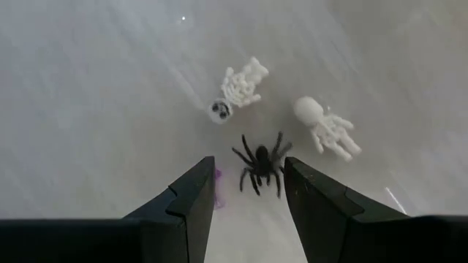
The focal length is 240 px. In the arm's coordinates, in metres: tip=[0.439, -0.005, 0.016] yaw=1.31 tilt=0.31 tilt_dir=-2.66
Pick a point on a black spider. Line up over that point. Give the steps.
Black spider: at (261, 167)
Where the gripper would land: (260, 161)
Error right in the picture ≈ 0.001 m
Error up in the picture ≈ -0.003 m
Picture right, in the arm's axes = (cos(yaw), sin(yaw)) = (cos(1.31), sin(1.31)) = (0.258, 0.966)
Picture up, in the arm's axes = (-sin(yaw), cos(yaw)) = (-0.966, 0.258)
Move = error right · picture right + error up · picture up = 0.001 · (0.258, 0.966) + (-0.003) · (-0.966, 0.258) = (0.003, 0.000) m
Target = tip + move = (0.439, -0.005) + (0.003, 0.000) = (0.442, -0.005) m
Distance to move = √(0.003² + 0.000²) = 0.003 m
Lined up before the move (within 0.02 m)? 0.003 < 0.02, so yes
